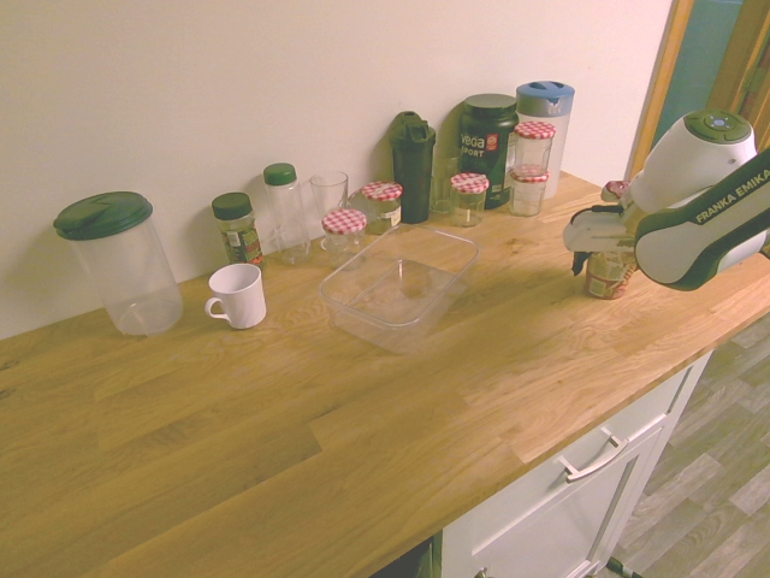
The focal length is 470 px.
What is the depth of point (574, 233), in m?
0.716
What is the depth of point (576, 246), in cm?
73.8
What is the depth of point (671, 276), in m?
0.532
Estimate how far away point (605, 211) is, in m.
0.681
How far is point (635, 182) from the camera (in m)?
0.647
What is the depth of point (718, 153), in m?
0.530
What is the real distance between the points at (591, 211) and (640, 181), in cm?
7.3
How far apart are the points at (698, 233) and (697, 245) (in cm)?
1.4
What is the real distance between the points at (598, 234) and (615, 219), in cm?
3.2
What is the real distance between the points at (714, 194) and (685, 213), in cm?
3.6
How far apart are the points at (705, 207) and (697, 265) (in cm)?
6.6
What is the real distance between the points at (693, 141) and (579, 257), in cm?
28.3
